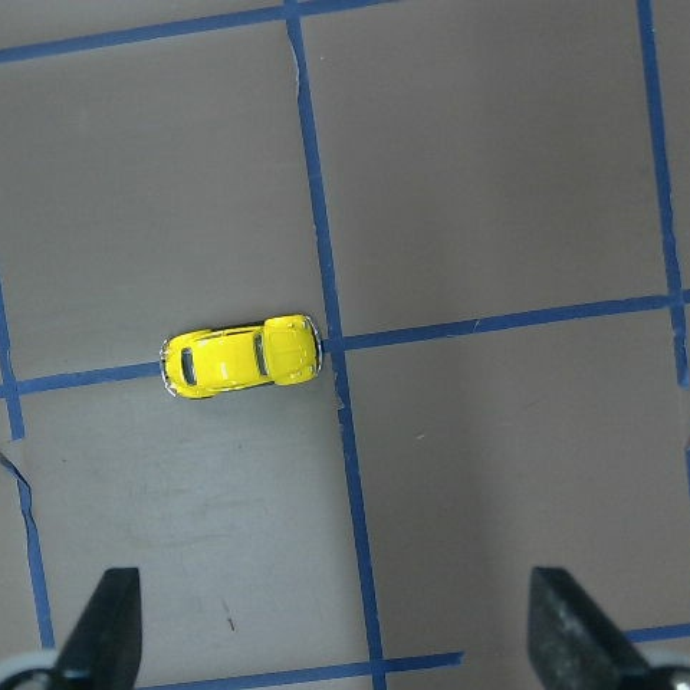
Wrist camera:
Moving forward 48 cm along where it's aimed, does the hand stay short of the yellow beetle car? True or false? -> false
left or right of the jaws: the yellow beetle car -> left
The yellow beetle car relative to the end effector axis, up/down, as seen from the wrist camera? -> up by 2.2 cm
